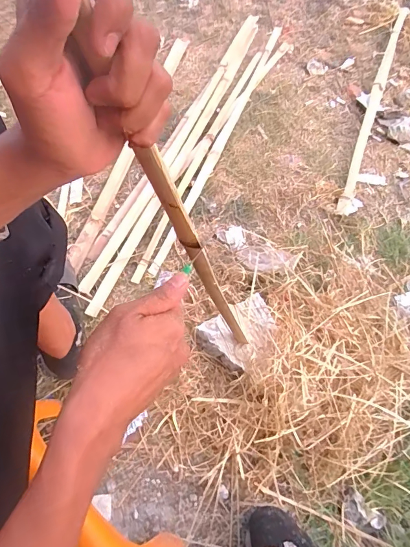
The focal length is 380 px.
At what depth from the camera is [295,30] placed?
111.3cm

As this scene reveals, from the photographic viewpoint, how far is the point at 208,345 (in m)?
0.660

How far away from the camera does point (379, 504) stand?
59.2 centimetres

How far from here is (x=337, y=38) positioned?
1118 millimetres

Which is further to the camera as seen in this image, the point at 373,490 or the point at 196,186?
the point at 196,186

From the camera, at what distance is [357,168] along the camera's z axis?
910mm

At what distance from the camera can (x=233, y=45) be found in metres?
1.051

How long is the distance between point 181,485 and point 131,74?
59.4 centimetres

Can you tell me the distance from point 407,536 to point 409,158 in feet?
2.642

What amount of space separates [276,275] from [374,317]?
19.4cm

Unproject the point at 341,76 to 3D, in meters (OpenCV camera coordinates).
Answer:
(0.375, -0.541, 1.054)

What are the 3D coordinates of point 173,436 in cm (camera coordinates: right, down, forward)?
(-5.1, 26.7, 61.7)

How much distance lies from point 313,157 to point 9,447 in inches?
33.68

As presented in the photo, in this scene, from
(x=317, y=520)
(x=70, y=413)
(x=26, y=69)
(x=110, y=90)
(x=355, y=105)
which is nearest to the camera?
(x=26, y=69)

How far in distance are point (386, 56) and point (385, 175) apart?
403 millimetres

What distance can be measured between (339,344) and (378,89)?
742 mm

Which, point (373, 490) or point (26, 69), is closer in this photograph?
point (26, 69)

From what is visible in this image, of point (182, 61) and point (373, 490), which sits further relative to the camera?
point (182, 61)

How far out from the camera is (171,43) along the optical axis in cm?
106.1

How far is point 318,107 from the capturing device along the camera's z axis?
1.000 m

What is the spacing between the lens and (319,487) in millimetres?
581

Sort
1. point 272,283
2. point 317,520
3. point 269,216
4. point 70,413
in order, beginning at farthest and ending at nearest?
1. point 269,216
2. point 272,283
3. point 317,520
4. point 70,413

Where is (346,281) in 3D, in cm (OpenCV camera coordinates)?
(27.6, 1.6, 74.3)
